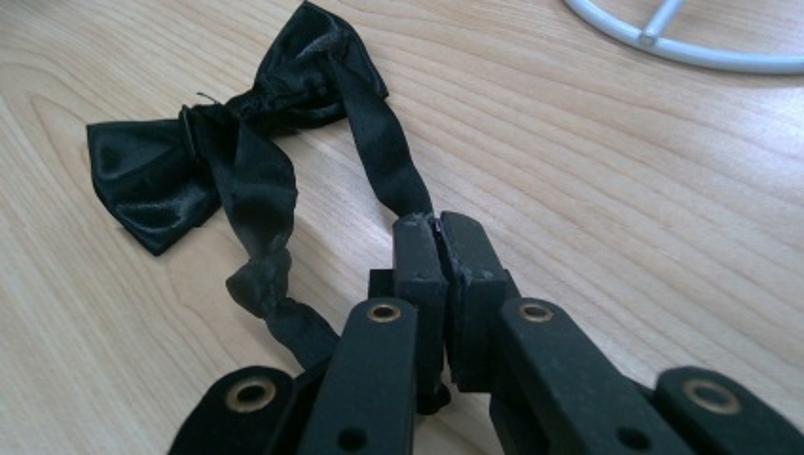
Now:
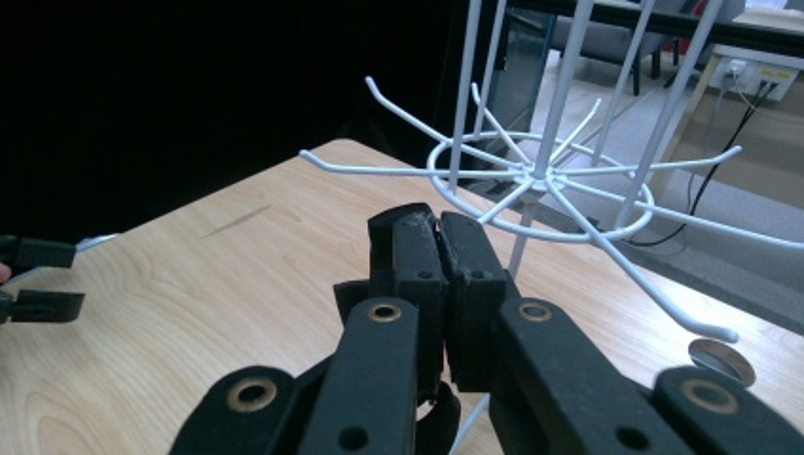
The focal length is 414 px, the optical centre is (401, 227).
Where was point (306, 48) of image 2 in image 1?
out of view
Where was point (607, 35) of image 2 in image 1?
out of view
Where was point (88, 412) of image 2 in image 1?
[57, 51]
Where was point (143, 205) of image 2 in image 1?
out of view
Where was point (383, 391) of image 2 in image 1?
on the gripper
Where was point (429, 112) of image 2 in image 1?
out of view
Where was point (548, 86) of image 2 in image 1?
out of view
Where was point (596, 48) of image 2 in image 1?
out of view
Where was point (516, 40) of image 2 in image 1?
out of view
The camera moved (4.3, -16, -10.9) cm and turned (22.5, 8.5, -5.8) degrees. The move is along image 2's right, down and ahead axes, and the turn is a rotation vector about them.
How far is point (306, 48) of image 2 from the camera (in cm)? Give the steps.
Same point in image 1: out of view, so can't triangulate
Estimated depth ~ 126.2 cm
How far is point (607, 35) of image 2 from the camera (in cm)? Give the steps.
Same point in image 1: out of view, so can't triangulate
Estimated depth ~ 281.0 cm
